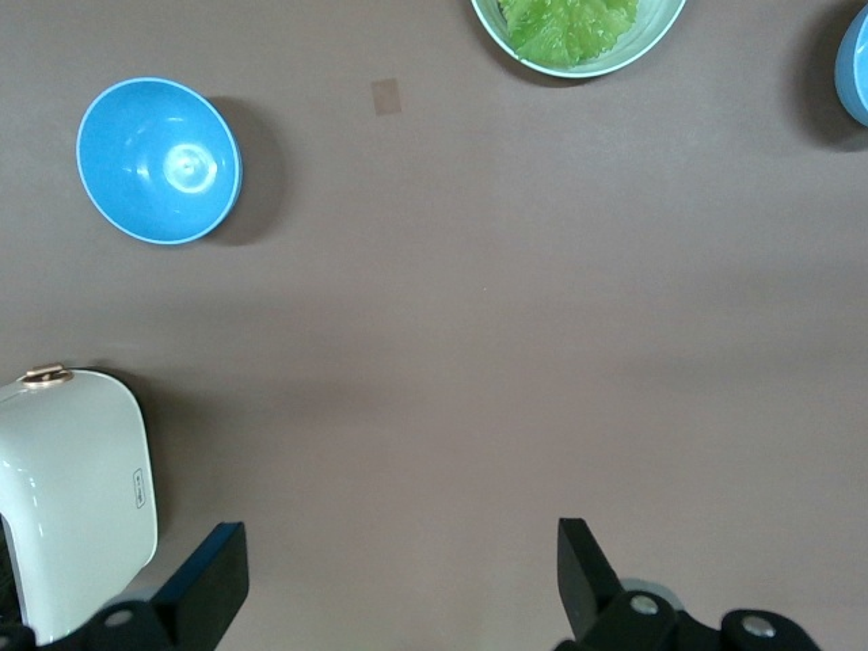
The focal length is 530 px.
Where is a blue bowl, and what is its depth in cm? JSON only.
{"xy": [158, 155], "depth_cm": 47.2}
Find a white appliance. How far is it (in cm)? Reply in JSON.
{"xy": [76, 487], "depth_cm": 44.0}
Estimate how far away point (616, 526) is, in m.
0.58
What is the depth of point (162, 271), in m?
0.51
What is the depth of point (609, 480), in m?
0.57
